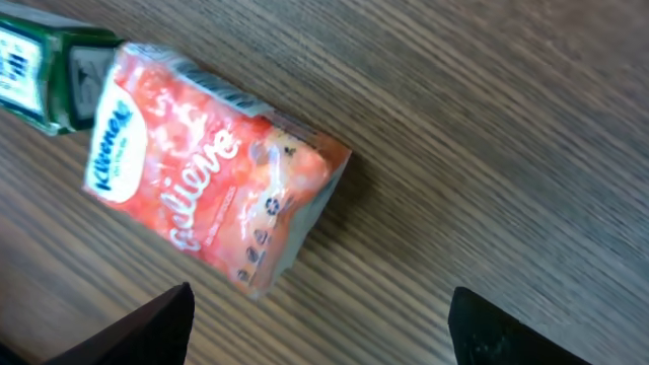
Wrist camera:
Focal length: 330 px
Which one is more distant from the lens: point (42, 309) or point (124, 81)?
Answer: point (42, 309)
I need the actual distance from point (313, 229) to the pack @ (212, 166), not the on-screen one. Report lengths in cm. Roughly is fine.
Answer: around 5 cm
If you stretched a string from point (42, 309) straight to point (136, 277), how long would it be in cm? Roughly is fine.
Answer: around 8 cm
How long would a straight line from point (620, 257) to point (124, 81) be in cm? Roughly is fine.
Answer: around 16 cm
Tell me how far into the scene the pack @ (212, 166) sits, measured from the camera. Report lengths in cm. Roughly is fine.
Answer: around 9 cm
